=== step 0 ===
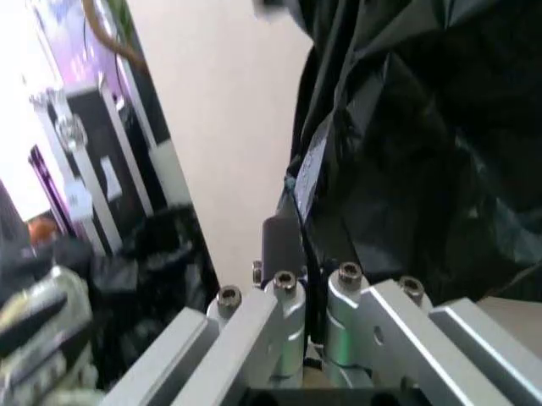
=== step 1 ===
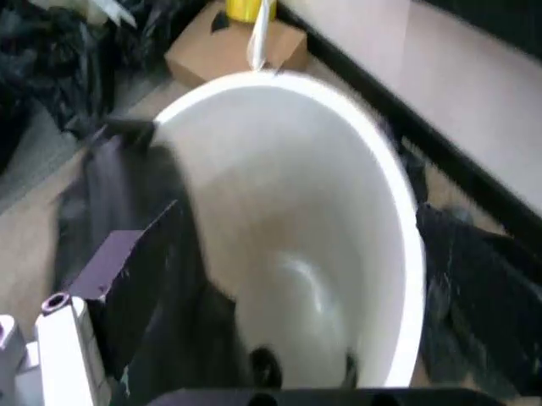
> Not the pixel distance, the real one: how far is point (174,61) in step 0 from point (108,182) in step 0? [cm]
56.6 centimetres.
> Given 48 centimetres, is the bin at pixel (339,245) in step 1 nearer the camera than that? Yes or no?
Yes.
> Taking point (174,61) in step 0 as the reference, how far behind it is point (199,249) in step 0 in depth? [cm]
40.4 centimetres.
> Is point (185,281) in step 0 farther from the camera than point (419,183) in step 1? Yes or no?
Yes.
